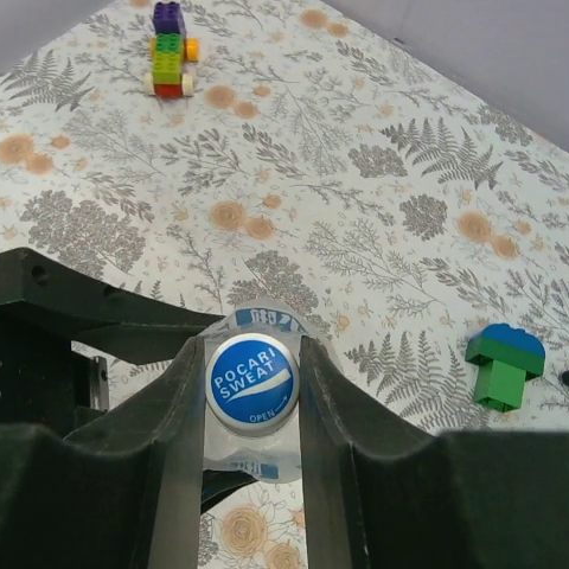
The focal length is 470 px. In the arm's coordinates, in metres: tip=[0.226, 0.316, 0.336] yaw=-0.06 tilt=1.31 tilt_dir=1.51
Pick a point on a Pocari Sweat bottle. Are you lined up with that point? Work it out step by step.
Pocari Sweat bottle: pixel (254, 344)
Going straight down, the gripper lands at: (255, 454)
Gap right in the image ≈ -0.001 m
Gap up in the image ≈ -0.001 m
Image right, in the arm's axes = (cos(yaw), sin(yaw)) = (cos(-0.06), sin(-0.06)) = (0.998, -0.060)
Image up, in the arm's axes = (-sin(yaw), cos(yaw)) = (0.060, 0.998)
Move = gap right * image right + gap up * image up = -0.001 * (0.998, -0.060) + (-0.001) * (0.060, 0.998) = (-0.001, -0.001) m
Goal = tip + move = (0.226, 0.316) + (-0.001, -0.001) = (0.225, 0.315) m
Distance to move = sqrt((-0.001)^2 + (-0.001)^2) = 0.001 m
Lined up (within 0.02 m)? 0.001 < 0.02, so yes
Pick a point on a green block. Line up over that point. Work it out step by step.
Green block: pixel (499, 390)
Going straight down, the gripper lands at: (255, 454)
Gap right in the image ≈ 0.229 m
Gap up in the image ≈ 0.055 m
Image right, in the arm's axes = (cos(yaw), sin(yaw)) = (cos(-0.06), sin(-0.06)) = (0.998, -0.060)
Image up, in the arm's axes = (-sin(yaw), cos(yaw)) = (0.060, 0.998)
Move = gap right * image right + gap up * image up = 0.229 * (0.998, -0.060) + 0.055 * (0.060, 0.998) = (0.232, 0.041) m
Goal = tip + move = (0.226, 0.316) + (0.232, 0.041) = (0.458, 0.357) m
Distance to move = sqrt(0.232^2 + 0.041^2) = 0.236 m
Lined up to begin with (within 0.02 m)? 0.236 >= 0.02, so no
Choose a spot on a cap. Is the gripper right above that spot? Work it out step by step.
Cap: pixel (251, 372)
Going straight down, the gripper lands at: (255, 454)
Gap right in the image ≈ -0.001 m
Gap up in the image ≈ -0.010 m, after correcting for the viewing angle (in raw pixels, the point is above the landing spot)
Image right, in the arm's axes = (cos(yaw), sin(yaw)) = (cos(-0.06), sin(-0.06)) = (0.998, -0.060)
Image up, in the arm's axes = (-sin(yaw), cos(yaw)) = (0.060, 0.998)
Move = gap right * image right + gap up * image up = -0.001 * (0.998, -0.060) + (-0.010) * (0.060, 0.998) = (-0.002, -0.010) m
Goal = tip + move = (0.226, 0.316) + (-0.002, -0.010) = (0.224, 0.306) m
Distance to move = sqrt((-0.002)^2 + (-0.010)^2) = 0.010 m
Lined up (within 0.02 m)? 0.010 < 0.02, so yes
